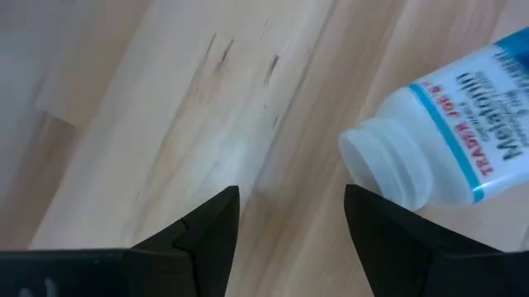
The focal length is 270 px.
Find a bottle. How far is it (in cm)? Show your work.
Pixel: (438, 152)
Endpoints: (427, 75), (486, 198)
Span in the image = sqrt((486 - 427)^2 + (198 - 75)^2) = 136 px
Real span: about 4.7 cm
Depth = focal length * real span / span in the image = 270 * 4.7 / 136 = 9.3 cm
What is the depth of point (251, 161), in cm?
13.6
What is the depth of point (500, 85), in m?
0.089
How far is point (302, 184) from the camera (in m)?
0.132
